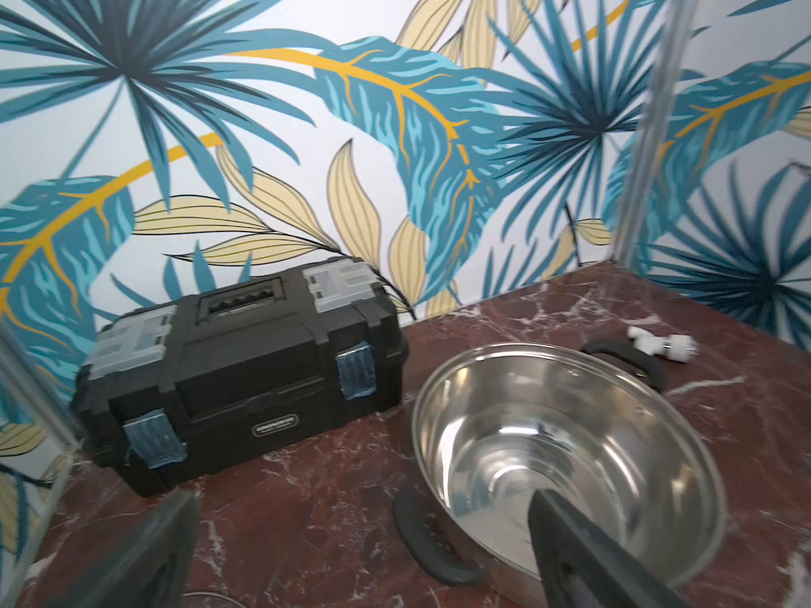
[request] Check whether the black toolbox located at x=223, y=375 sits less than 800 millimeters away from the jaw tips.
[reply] yes
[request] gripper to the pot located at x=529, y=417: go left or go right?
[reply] right
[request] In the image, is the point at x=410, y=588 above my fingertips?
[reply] no
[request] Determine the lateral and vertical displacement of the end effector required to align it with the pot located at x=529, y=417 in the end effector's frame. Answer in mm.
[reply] right by 221 millimeters, down by 239 millimeters
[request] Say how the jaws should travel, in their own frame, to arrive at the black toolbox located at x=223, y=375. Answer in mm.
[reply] left by 165 millimeters, down by 166 millimeters, forward by 272 millimeters
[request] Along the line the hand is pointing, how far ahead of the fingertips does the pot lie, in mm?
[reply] approximately 283 millimeters
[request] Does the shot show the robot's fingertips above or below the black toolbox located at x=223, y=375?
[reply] below
